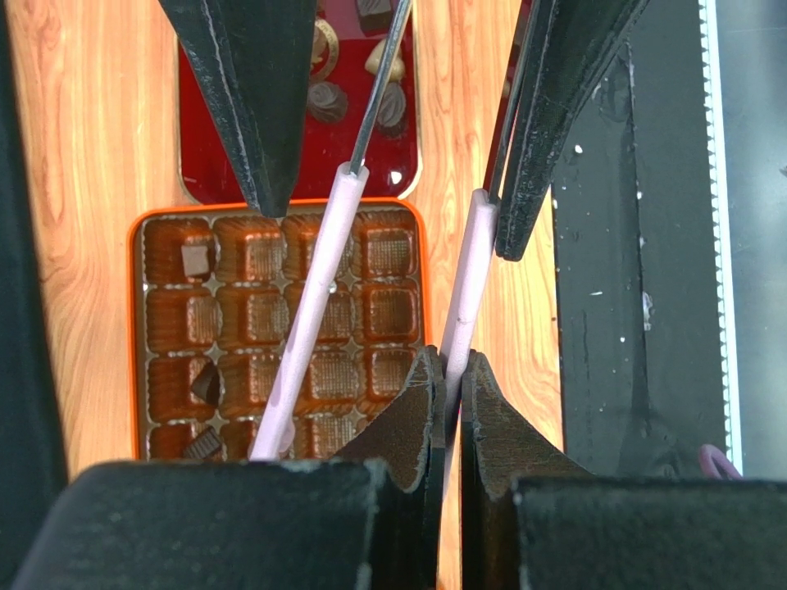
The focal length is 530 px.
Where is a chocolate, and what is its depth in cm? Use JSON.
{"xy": [328, 99], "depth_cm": 37.1}
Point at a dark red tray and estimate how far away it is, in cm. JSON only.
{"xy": [211, 185], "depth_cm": 37.5}
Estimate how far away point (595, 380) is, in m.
0.39
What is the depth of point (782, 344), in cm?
38.6
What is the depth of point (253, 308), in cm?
36.7
